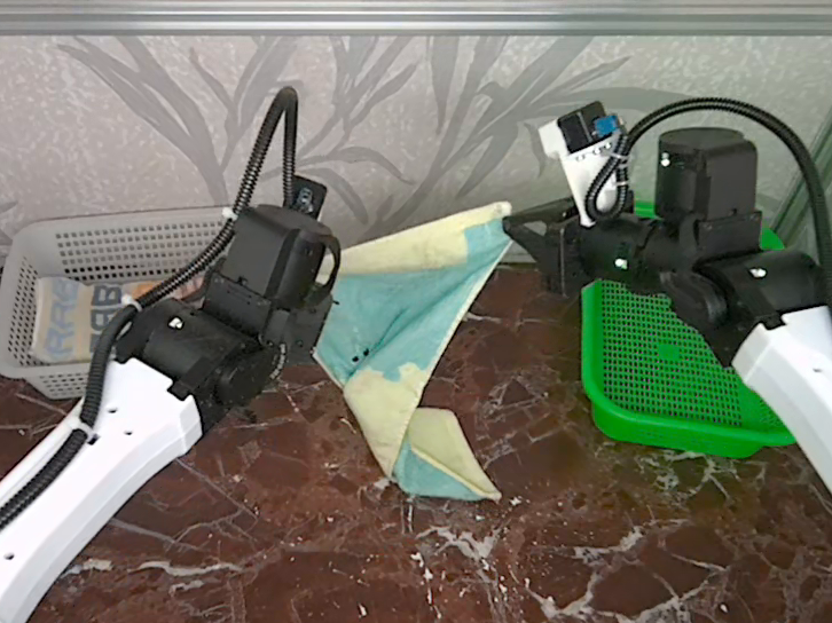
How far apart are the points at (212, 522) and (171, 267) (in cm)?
39.5
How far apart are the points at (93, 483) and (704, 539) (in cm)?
75.5
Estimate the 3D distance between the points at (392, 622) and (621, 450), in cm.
36.1
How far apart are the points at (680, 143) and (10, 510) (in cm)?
50.4
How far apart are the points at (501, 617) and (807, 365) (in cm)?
48.8
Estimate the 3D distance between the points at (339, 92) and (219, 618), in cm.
65.2
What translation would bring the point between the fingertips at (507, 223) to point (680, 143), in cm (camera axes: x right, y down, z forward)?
8.5, -3.2, -18.5
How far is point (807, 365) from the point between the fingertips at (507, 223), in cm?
31.9
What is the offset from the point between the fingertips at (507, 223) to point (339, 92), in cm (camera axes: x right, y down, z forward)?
-15.3, -20.7, 29.1
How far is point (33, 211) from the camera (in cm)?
120.9
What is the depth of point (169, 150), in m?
1.136
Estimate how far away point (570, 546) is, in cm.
95.9
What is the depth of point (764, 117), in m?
0.632
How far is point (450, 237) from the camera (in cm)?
78.6
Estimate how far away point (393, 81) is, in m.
1.062
